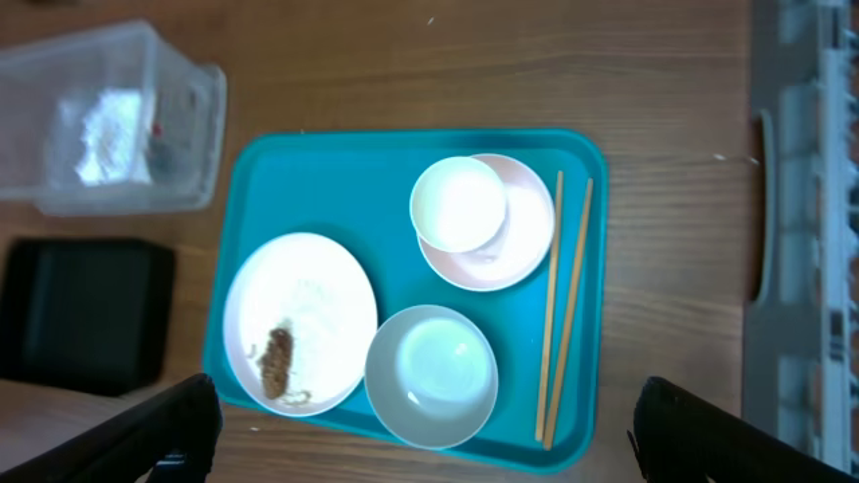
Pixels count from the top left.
Operator: To reach the cup, which way would the round white plate at (299,290) need to slide across the image, right or left?
Robot: right
Operator: The teal tray at (320,183) stays where it is. Does the cup need to be moved left or right to reach it?
Robot: left
Operator: Is the cup too wide to be grasped by fingers that can open only to 4 cm?
Robot: yes
Operator: The round white plate at (299,290) remains still. In the picture, must the teal tray at (320,183) travel down or up to get to it?
Robot: down
Operator: As the frame is displayed, does the cup sit down or up from the round white plate at (299,290)?
Robot: up
